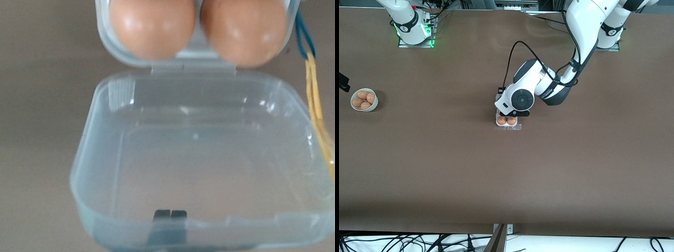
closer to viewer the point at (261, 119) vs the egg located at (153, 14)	the egg located at (153, 14)
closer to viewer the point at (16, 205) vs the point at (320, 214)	the point at (320, 214)
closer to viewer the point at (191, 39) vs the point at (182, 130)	the point at (191, 39)
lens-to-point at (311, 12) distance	0.19m
